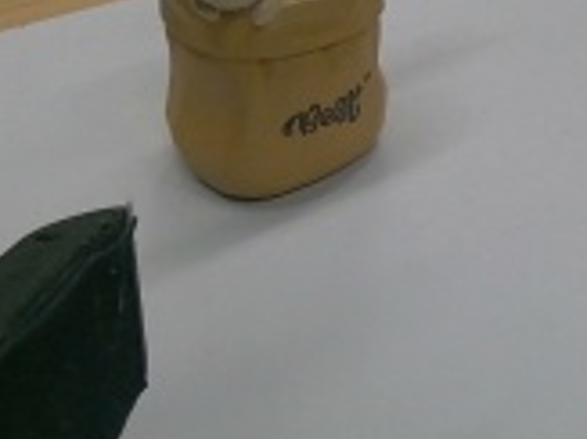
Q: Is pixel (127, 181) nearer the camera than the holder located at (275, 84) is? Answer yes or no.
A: no
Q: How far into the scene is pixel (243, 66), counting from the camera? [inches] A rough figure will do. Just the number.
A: 10
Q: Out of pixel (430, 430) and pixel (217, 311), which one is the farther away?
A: pixel (217, 311)
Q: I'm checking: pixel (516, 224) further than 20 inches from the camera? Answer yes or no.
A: no
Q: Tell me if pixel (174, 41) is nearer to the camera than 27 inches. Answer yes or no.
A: yes
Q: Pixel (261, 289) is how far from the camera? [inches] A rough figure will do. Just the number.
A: 10
